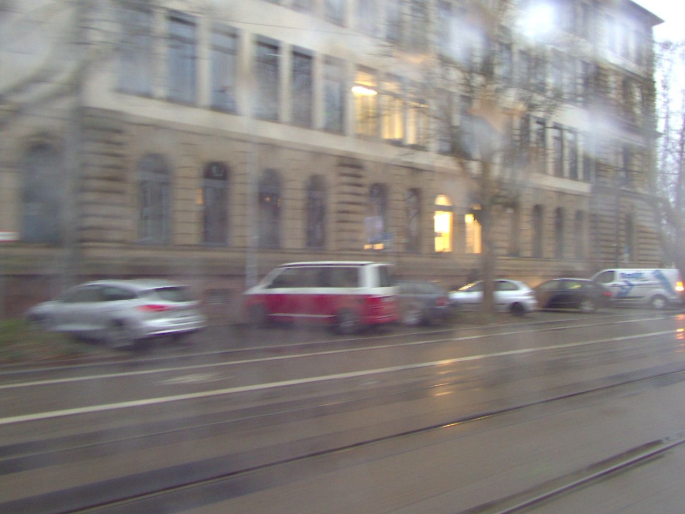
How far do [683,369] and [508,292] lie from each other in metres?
12.0

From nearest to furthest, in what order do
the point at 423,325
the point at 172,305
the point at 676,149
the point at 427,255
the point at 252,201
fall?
the point at 172,305, the point at 423,325, the point at 252,201, the point at 427,255, the point at 676,149

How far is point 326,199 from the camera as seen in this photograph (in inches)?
877

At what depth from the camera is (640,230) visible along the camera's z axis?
38430 mm

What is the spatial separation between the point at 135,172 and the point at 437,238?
14.9m

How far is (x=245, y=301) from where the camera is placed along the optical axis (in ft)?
53.3

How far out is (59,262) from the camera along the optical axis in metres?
16.1

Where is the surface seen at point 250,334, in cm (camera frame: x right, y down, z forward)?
(-228, 182, 1299)

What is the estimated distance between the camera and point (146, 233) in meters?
19.2

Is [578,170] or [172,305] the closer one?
[172,305]

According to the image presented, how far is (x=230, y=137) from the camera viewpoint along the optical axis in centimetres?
1941

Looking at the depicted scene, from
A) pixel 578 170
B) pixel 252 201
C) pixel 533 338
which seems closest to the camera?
pixel 533 338

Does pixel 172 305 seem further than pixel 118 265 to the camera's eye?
No

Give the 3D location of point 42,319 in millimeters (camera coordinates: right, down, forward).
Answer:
(-7173, 1429, 12383)

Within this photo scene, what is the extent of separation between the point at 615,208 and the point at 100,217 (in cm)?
3238

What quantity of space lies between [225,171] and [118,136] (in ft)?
13.4

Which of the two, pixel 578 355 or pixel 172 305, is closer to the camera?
pixel 578 355

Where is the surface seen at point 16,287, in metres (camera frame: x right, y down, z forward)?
(-9.79, 0.86, 15.51)

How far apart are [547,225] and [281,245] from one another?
18.5 meters

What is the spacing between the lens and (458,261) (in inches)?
1054

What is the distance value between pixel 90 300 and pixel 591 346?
1065 centimetres

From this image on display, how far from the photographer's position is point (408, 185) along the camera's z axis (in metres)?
25.8

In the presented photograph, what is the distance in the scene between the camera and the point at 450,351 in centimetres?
1017
